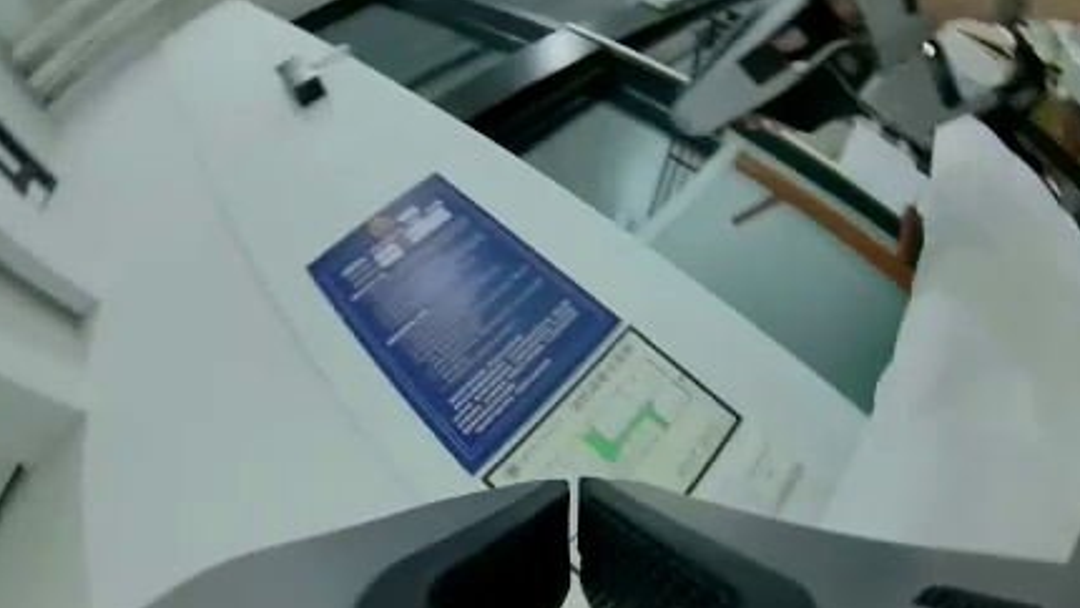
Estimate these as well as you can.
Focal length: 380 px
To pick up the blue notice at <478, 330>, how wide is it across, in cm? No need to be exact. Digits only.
29

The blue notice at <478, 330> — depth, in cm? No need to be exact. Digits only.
55

